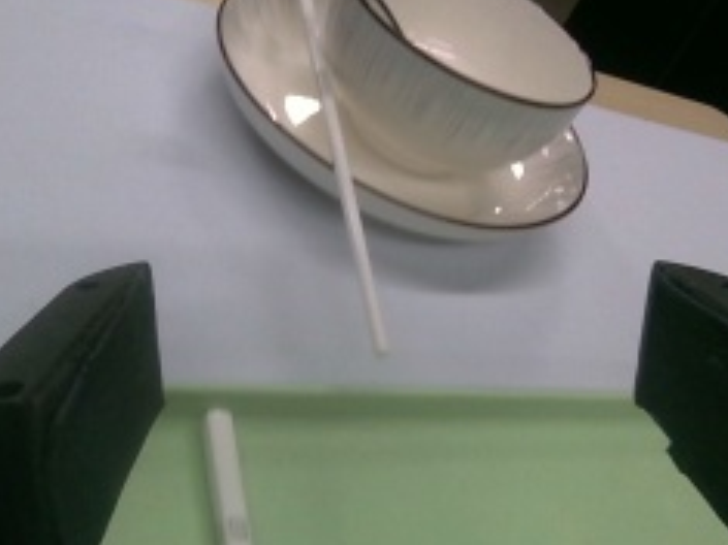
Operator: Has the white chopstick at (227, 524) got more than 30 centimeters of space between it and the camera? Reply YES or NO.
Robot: NO.
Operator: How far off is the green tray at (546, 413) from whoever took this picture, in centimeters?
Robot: 23.4 centimeters.
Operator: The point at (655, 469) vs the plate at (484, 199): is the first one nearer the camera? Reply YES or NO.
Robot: YES.
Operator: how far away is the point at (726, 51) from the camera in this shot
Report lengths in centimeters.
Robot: 134.8 centimeters.
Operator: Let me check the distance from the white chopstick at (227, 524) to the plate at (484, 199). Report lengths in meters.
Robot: 0.180 meters.
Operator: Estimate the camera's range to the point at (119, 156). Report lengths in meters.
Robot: 0.241 meters.
